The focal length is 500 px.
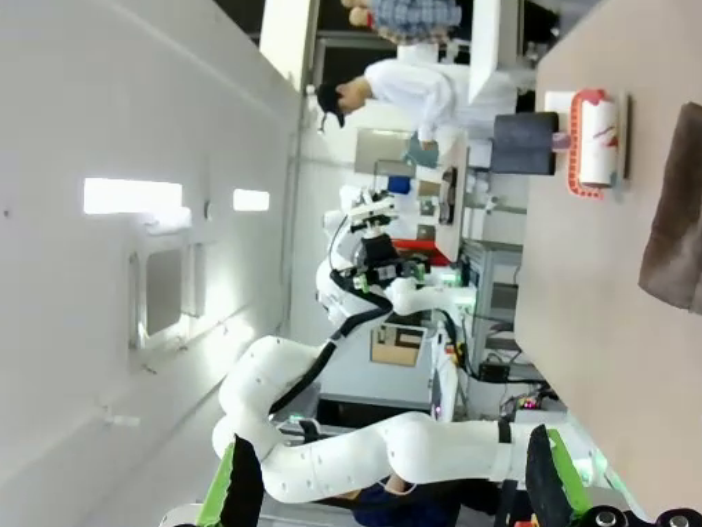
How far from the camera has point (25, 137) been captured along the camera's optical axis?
171.5cm

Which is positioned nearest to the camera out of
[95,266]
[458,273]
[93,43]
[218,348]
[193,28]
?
[93,43]

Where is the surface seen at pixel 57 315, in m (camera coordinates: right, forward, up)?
(-1.345, 2.030, -0.218)

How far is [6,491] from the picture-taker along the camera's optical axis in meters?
1.571

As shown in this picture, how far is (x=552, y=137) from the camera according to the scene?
23.27 inches

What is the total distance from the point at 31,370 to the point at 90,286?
1.926 ft

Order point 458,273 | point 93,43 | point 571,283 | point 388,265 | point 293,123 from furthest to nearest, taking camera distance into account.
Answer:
1. point 293,123
2. point 458,273
3. point 93,43
4. point 388,265
5. point 571,283

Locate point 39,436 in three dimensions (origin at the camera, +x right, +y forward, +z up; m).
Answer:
(-1.397, 1.849, -0.743)

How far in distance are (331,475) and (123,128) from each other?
2.306 meters

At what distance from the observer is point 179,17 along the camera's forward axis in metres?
2.883

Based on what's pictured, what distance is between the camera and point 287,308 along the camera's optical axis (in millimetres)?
6342

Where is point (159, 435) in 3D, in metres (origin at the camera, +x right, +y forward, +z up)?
(-1.279, 3.042, -1.117)

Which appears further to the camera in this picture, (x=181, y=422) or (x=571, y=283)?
(x=181, y=422)

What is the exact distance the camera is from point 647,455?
1.362 ft

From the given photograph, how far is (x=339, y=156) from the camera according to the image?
6.269m

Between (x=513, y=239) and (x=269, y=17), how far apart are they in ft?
14.479

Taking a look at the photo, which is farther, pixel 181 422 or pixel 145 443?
pixel 181 422

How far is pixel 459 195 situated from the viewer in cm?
224.3

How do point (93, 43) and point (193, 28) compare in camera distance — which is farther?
point (193, 28)

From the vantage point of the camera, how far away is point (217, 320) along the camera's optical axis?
13.385ft

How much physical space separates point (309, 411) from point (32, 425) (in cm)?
462.5

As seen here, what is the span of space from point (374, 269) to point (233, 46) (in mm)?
3605

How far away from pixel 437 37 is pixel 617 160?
356.5 cm
